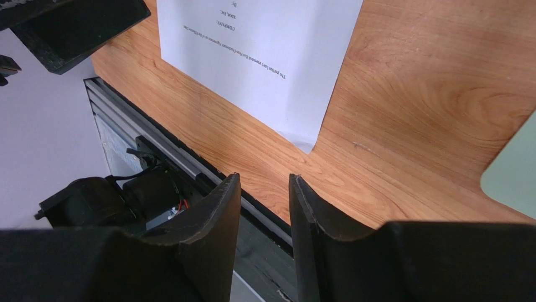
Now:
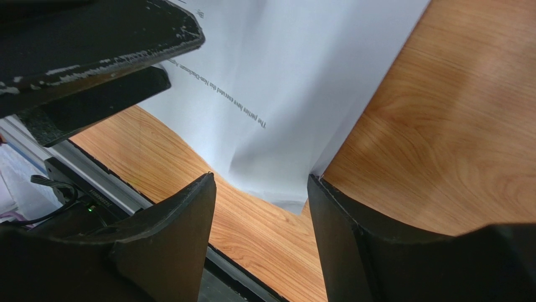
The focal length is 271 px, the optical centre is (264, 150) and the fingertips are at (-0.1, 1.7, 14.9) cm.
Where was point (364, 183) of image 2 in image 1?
[356, 117]
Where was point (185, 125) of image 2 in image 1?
[230, 88]
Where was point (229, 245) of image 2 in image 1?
[264, 194]
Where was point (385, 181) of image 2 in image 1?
[370, 113]
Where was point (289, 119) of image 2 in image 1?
[299, 72]
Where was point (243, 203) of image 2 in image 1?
[273, 152]
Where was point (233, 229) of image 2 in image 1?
[267, 177]
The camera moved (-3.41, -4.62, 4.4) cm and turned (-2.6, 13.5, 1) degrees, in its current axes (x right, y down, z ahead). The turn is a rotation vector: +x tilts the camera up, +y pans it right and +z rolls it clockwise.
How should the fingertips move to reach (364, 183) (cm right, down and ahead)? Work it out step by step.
Same point in image 1: (356, 117)
Lens distortion: small
With the camera's turn undone = (356, 117) rotated by (2.6, -13.5, -1) degrees = (289, 105)
Shift in y = 105 - 183 = -78 px
Pixels from centre = 105 - 150 = -45 px
Depth = (focal length · move down - pixels from centre · move ahead) / shift = (271 · (-4.62) - (-45) · 4.4) / (-78) = (-1252.02 - (-198)) / (-78) = -1054.02 / (-78) = 13.5 cm
Right of the camera = (x - centre x) · depth / focal length = (364 - 264) · 13.5 / 271 = 5.0 cm
Down from the camera = (y - centre y) · depth / focal length = (183 - 150) · 13.5 / 271 = 1.6 cm
From the fingertips = (right, down, depth) - fingertips = (5.0, 1.6, 13.5) - (-0.1, 1.7, 14.9) = (5.1, -0.1, -1.4) cm
Between the fingers? no
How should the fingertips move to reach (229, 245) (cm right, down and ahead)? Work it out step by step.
Same point in image 1: (264, 194)
Lens distortion: small
With the camera's turn undone = (264, 194) rotated by (2.6, -13.5, -1) degrees = (200, 183)
Shift in y = 183 - 245 = -62 px
Pixels from centre = 183 - 150 = 33 px
Depth = (focal length · move down - pixels from centre · move ahead) / shift = (271 · (-4.62) - 33 · 4.4) / (-62) = (-1252.02 - 145.2) / (-62) = -1397.22 / (-62) = 22.5 cm
Right of the camera = (x - centre x) · depth / focal length = (229 - 264) · 22.5 / 271 = -2.9 cm
Down from the camera = (y - centre y) · depth / focal length = (245 - 150) · 22.5 / 271 = 7.9 cm
From the fingertips = (right, down, depth) - fingertips = (-2.9, 7.9, 22.5) - (-0.1, 1.7, 14.9) = (-2.8, 6.2, 7.6) cm
Between the fingers? no
